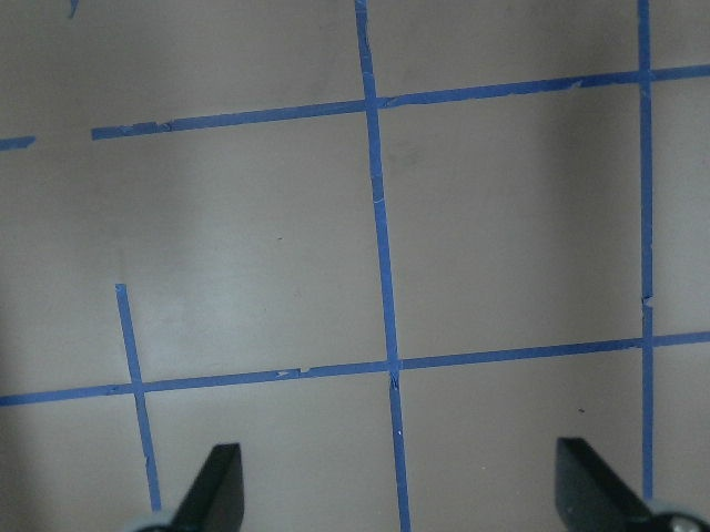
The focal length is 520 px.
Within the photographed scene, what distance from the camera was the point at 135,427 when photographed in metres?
0.504

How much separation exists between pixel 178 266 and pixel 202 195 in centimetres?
7.0

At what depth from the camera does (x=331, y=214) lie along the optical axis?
467 mm

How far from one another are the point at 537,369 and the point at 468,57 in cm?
29.1

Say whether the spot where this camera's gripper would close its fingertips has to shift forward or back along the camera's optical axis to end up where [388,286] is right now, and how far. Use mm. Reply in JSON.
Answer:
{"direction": "forward", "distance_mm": 317}

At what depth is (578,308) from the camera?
0.478 meters

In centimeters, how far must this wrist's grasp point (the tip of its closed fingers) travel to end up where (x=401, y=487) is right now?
38.7

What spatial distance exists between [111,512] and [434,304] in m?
0.387

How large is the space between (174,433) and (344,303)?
213mm

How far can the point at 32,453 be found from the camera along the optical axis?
1.675 feet

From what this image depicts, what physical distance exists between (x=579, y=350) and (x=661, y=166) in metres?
0.181

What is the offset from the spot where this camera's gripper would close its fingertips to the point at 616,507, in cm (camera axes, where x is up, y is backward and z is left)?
(0.6, 5.0, -4.4)

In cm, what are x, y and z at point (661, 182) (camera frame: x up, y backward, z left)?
(7.5, -45.8, -27.1)

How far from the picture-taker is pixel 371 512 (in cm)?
51.5

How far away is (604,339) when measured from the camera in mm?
482

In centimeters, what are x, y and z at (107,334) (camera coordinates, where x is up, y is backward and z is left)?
(-6.5, -48.9, 23.7)

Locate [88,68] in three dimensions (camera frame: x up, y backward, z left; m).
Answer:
(0.173, -0.449, 0.235)

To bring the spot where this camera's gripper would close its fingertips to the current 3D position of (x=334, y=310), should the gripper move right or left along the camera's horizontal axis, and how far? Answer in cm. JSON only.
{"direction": "left", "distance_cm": 3.3}

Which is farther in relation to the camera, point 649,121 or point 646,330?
point 646,330

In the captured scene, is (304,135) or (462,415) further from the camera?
(462,415)

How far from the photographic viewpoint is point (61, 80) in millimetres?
452

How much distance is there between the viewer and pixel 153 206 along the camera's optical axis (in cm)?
46.8

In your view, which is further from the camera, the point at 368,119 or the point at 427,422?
the point at 427,422

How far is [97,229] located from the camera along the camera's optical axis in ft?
1.550

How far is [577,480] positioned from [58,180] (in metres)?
0.486
